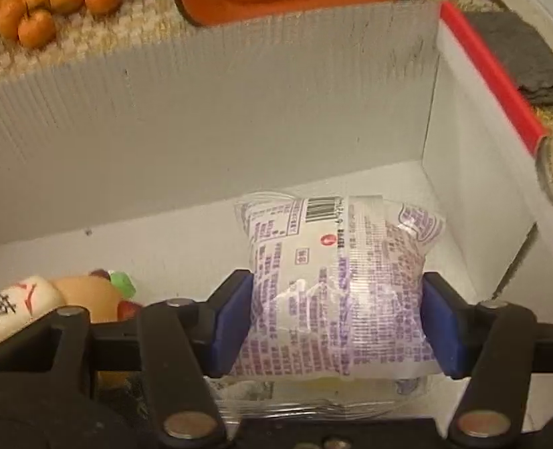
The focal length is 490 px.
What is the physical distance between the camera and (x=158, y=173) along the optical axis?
0.250 m

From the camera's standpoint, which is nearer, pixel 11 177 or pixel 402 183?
pixel 11 177

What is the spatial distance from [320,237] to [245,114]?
10.9cm

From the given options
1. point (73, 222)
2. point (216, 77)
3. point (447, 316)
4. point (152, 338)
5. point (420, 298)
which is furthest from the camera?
point (73, 222)

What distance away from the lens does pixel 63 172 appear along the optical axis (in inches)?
9.31

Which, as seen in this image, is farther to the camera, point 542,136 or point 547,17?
point 547,17

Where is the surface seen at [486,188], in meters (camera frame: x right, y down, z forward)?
(0.086, -0.014, 0.193)

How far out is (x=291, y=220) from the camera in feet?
0.478

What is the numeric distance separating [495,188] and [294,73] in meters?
0.100

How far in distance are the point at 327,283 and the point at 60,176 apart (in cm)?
16.9

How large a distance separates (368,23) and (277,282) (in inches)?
4.94

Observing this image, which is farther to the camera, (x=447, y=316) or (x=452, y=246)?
(x=452, y=246)

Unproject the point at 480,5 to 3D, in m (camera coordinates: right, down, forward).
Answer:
(0.171, -0.184, 0.368)

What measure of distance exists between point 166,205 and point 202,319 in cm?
18.0

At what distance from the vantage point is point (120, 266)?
26.0 centimetres

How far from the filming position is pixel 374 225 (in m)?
0.140

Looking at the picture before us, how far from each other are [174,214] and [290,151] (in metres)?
0.074

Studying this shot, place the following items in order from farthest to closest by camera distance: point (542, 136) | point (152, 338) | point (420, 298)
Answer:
point (542, 136), point (420, 298), point (152, 338)

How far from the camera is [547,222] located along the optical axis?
0.477 ft

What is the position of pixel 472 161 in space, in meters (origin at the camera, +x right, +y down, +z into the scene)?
(0.084, -0.026, 0.201)

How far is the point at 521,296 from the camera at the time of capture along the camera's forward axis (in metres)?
0.177

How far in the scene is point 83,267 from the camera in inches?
10.28

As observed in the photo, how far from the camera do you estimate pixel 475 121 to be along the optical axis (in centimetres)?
19.0
